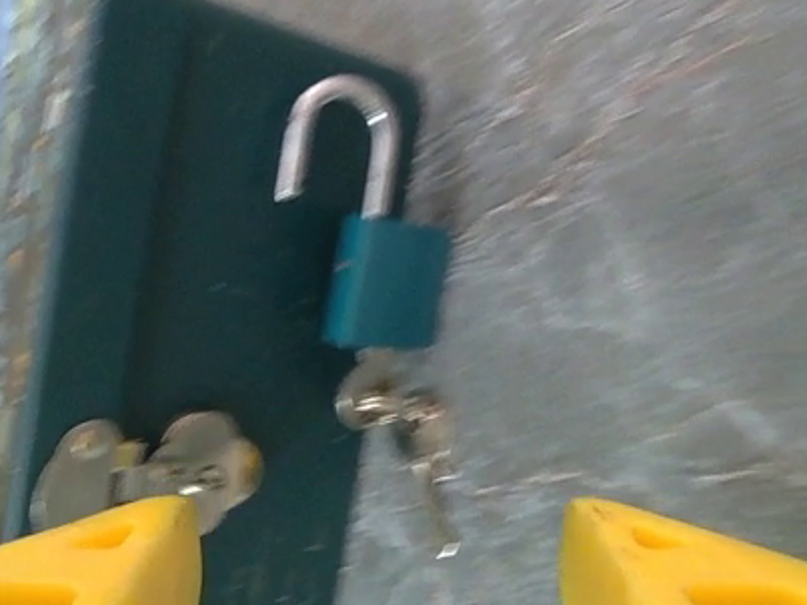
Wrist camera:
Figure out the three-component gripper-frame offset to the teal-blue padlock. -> 0.2 cm to the right, then 0.4 cm up, then 6.2 cm forward
